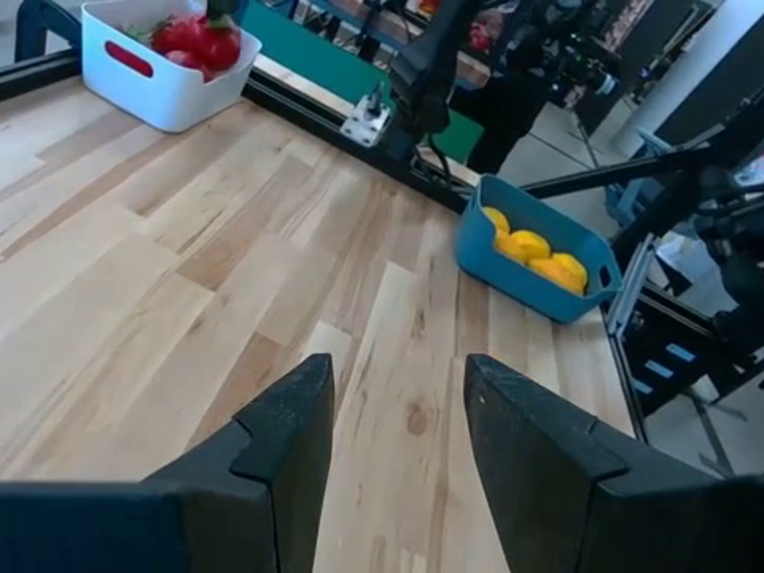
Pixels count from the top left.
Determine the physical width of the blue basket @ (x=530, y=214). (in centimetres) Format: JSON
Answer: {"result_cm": 20.4}
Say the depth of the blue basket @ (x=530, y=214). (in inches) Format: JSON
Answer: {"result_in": 27.6}
